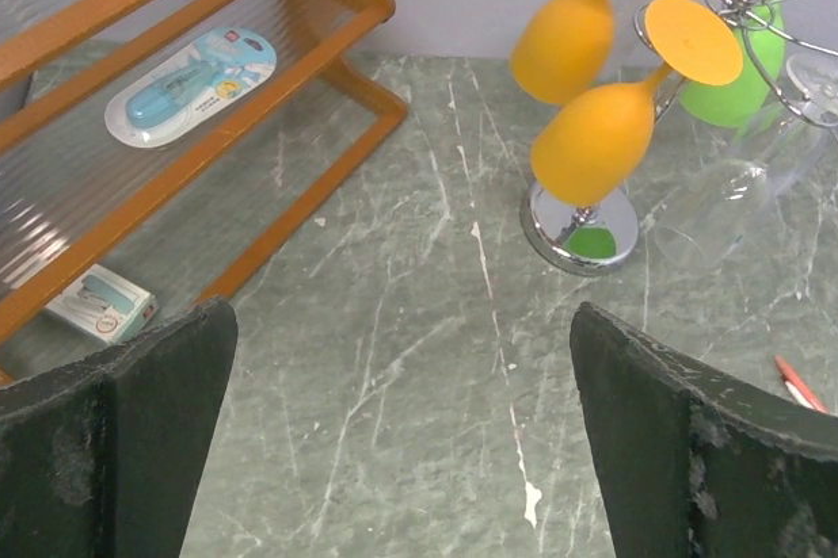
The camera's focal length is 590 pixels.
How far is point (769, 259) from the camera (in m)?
0.742
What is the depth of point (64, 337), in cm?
52.2
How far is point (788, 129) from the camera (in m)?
0.409
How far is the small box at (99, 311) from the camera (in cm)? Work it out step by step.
Physical size ~ 5.5 cm
Endpoints: (87, 334), (118, 277)
Size in the image = sqrt((118 - 87)**2 + (334 - 277)**2) = 65 px
Distance from the camera = focal length * physical size / size in the image = 590 * 5.5 / 65 = 49.9 cm
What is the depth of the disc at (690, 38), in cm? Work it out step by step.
Physical size ~ 7.4 cm
Endpoints: (650, 4), (736, 77)
Size in the image = sqrt((736 - 650)**2 + (77 - 4)**2) = 113 px
Distance from the camera = focal length * physical size / size in the image = 590 * 7.4 / 113 = 38.6 cm
